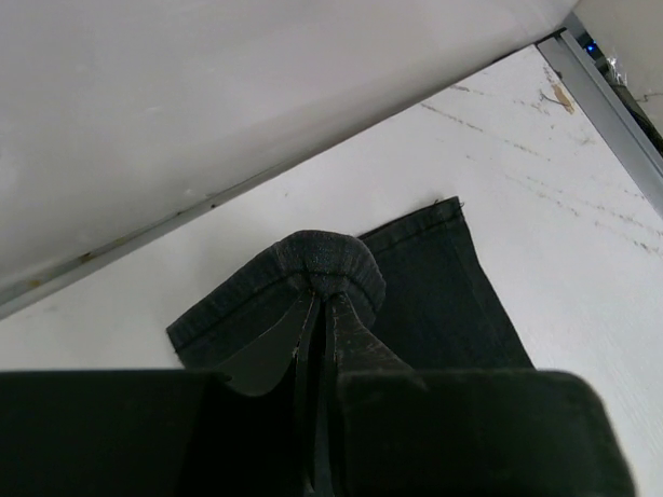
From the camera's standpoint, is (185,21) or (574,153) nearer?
(185,21)

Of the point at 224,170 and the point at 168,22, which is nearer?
the point at 168,22

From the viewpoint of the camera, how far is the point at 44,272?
0.996 feet

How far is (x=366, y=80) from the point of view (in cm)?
29.8

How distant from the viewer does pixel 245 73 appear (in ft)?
0.736

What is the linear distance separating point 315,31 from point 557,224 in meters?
0.243

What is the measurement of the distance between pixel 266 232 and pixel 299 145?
0.248 feet

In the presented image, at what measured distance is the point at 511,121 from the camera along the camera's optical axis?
35.4 centimetres

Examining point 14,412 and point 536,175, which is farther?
point 536,175

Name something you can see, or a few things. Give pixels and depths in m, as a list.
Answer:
- trousers (434, 289): 0.312 m

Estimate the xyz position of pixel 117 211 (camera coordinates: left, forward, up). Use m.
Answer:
(0.143, 0.284, 0.024)

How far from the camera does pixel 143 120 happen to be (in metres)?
0.216

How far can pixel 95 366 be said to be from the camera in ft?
0.923

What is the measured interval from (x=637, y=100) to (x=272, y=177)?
0.327m

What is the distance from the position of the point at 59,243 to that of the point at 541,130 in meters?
0.380

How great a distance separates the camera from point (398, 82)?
32.7cm

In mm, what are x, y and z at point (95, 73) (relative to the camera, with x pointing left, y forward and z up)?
(97, 175, 72)

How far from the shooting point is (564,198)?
13.52 inches
